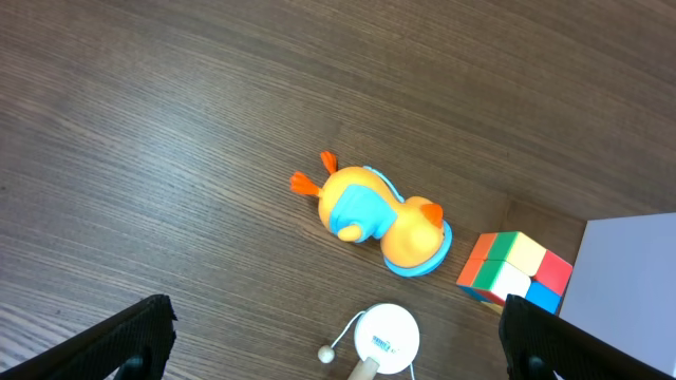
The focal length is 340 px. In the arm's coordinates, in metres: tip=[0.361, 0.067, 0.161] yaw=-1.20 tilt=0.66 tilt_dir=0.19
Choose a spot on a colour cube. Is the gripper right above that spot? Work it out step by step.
Colour cube: pixel (512, 267)
Where the gripper would land: (304, 277)
Offset right in the picture ~ 0.142 m
Offset up in the picture ~ 0.008 m
Picture right, in the arm's axes = (cos(yaw), sin(yaw)) = (cos(-1.20), sin(-1.20)) = (0.362, -0.932)
Picture up, in the arm's axes = (-sin(yaw), cos(yaw)) = (0.932, 0.362)
Move = offset right * picture right + offset up * picture up = 0.142 * (0.362, -0.932) + 0.008 * (0.932, 0.362) = (0.059, -0.129) m
Goal = tip + move = (0.361, 0.067) + (0.059, -0.129) = (0.420, -0.062) m
Distance to move = sqrt(0.059**2 + (-0.129)**2) = 0.142 m
Lined up (within 0.02 m)? 0.142 >= 0.02, so no
